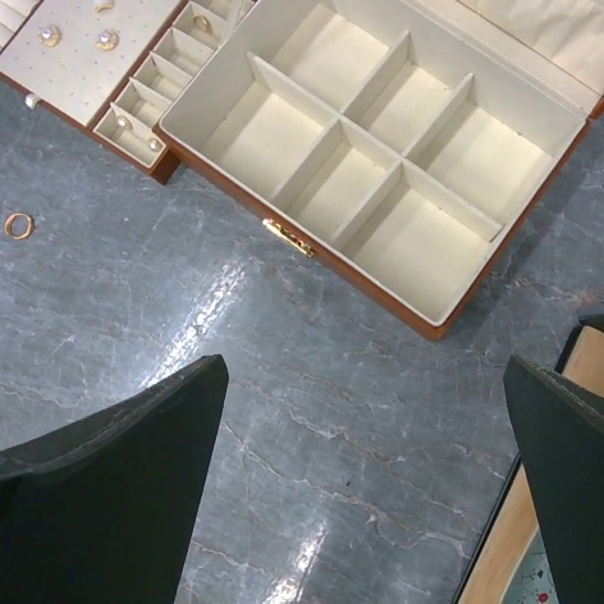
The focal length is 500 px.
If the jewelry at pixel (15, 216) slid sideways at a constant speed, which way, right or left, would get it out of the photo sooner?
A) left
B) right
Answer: A
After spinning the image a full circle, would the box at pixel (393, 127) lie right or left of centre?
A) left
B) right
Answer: B
